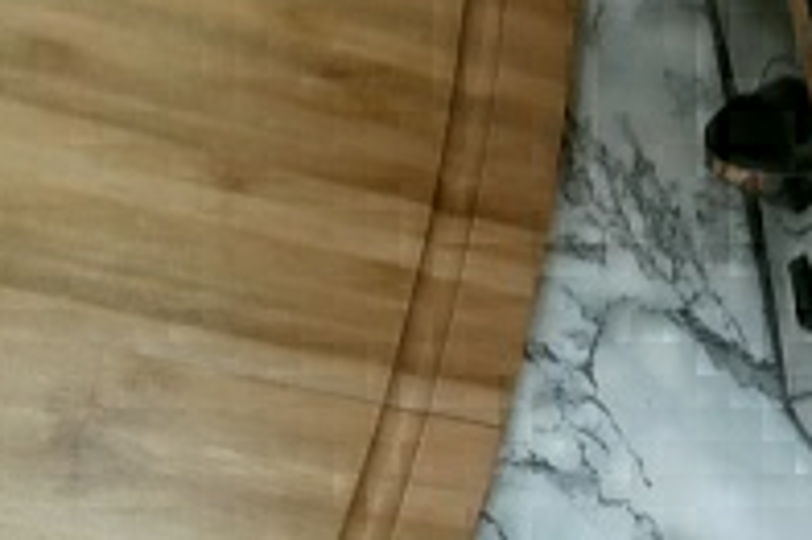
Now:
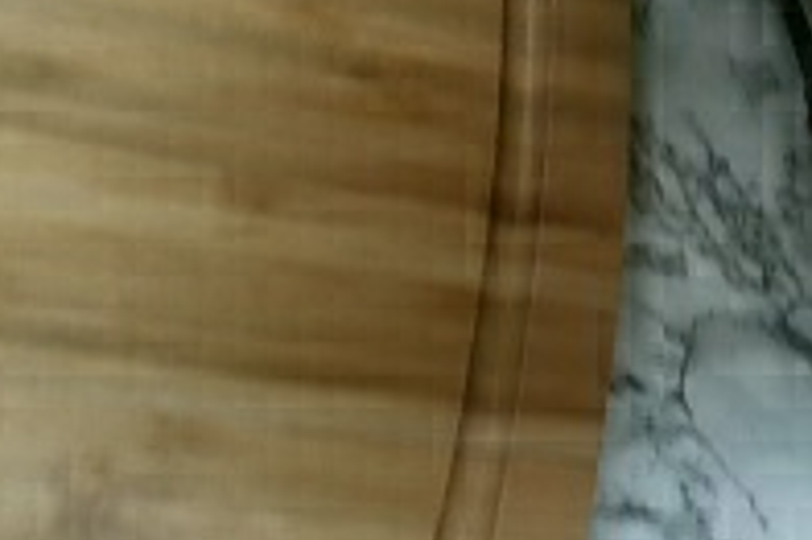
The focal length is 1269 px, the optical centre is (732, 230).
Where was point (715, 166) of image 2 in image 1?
[641, 168]
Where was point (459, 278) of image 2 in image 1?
[401, 258]
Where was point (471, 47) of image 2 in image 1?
[431, 56]
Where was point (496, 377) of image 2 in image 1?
[424, 346]
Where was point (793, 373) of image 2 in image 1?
[689, 356]
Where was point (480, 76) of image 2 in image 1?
[435, 82]
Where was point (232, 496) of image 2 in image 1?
[195, 429]
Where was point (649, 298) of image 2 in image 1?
[569, 281]
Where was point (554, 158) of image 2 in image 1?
[493, 161]
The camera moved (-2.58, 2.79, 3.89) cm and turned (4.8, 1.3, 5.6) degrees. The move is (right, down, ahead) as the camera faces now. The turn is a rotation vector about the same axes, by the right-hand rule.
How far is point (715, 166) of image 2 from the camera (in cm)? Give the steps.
Same point in image 1: (641, 168)
Lens distortion: small
With the camera's turn undone = (641, 168) rotated by (-4.8, -1.3, -5.6) degrees = (612, 285)
Parallax in y = 285 − 166 = 119 px
Pixels from centre = 285 − 230 = 55 px
Depth = (focal length × move down − pixels from centre × move ahead) ÷ parallax = (1269 × 2.79 − 55 × 3.89) ÷ 119 = (3540.51 − 213.95) ÷ 119 = 3326.56 ÷ 119 = 28.0 cm
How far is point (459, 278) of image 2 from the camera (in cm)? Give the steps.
Same point in image 1: (401, 258)
Lens distortion: small
With the camera's turn undone = (401, 258) rotated by (-4.8, -1.3, -5.6) degrees = (377, 399)
Parallax in y = 399 − 278 = 121 px
Pixels from centre = 399 − 230 = 169 px
Depth = (focal length × move down − pixels from centre × move ahead) ÷ parallax = (1269 × 2.79 − 169 × 3.89) ÷ 121 = (3540.51 − 657.41) ÷ 121 = 2883.1 ÷ 121 = 23.8 cm
